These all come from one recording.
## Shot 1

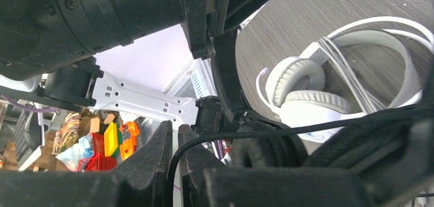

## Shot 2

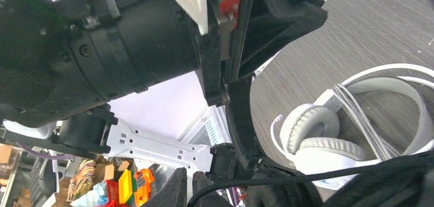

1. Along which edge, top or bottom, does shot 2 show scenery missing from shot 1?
Top
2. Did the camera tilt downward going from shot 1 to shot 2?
No
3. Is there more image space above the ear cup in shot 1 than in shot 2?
No
